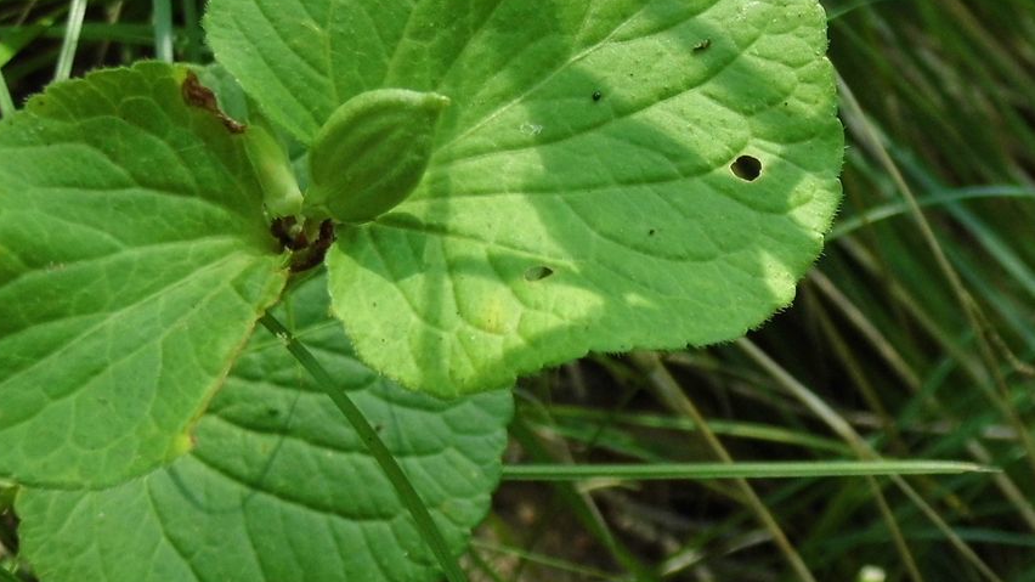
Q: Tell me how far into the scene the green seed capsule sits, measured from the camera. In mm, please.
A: 177 millimetres
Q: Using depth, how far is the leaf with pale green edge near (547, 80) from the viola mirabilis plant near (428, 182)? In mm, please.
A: 12 millimetres
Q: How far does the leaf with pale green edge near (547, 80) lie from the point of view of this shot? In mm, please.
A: 185 millimetres
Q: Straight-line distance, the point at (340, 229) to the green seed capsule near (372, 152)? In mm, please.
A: 9 millimetres
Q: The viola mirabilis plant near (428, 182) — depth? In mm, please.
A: 185 millimetres
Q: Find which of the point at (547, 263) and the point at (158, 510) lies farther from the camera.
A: the point at (158, 510)
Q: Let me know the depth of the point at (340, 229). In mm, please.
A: 184 millimetres
